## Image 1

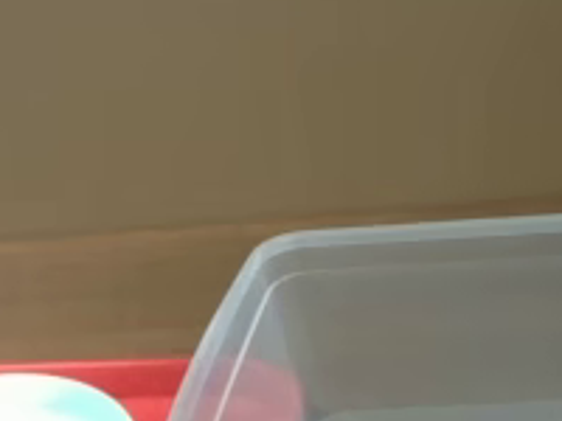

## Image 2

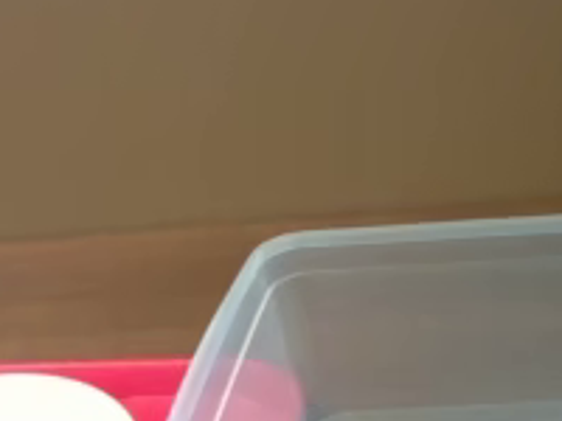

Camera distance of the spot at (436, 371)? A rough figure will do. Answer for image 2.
37 cm
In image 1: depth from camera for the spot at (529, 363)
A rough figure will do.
36 cm
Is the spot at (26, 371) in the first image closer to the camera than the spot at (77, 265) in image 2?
yep
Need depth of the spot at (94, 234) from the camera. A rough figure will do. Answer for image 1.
66 cm
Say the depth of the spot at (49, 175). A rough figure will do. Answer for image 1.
65 cm
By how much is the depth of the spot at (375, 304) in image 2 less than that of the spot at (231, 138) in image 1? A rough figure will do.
26 cm
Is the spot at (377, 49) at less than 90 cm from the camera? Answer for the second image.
yep
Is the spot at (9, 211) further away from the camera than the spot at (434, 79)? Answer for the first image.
yep
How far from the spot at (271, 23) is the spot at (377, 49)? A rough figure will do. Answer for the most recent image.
7 cm
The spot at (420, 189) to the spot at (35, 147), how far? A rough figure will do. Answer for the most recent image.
26 cm
